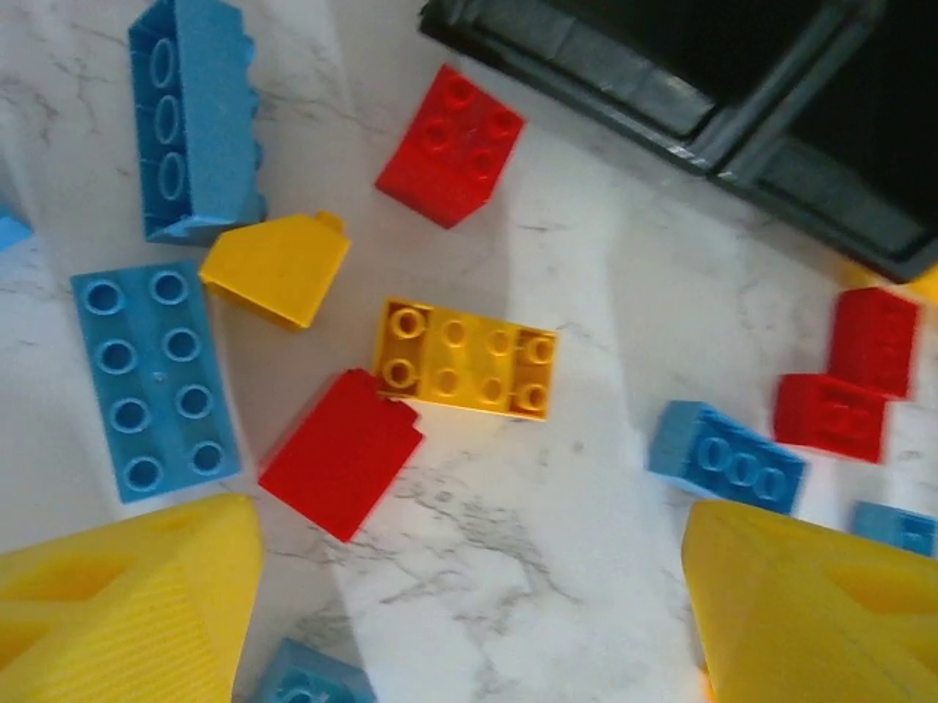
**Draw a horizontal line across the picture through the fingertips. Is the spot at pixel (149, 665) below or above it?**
below

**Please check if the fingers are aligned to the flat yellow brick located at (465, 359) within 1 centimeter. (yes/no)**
no

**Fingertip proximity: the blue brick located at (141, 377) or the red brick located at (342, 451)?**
the red brick

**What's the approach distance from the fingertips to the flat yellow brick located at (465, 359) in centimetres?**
9.5 centimeters

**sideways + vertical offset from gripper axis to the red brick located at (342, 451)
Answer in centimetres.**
3.8 centimeters to the left / 3.3 centimeters down

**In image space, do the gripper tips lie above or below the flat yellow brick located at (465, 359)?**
below

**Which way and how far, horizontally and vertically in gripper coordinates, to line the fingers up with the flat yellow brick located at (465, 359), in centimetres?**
0.3 centimeters to the left / 2.4 centimeters down

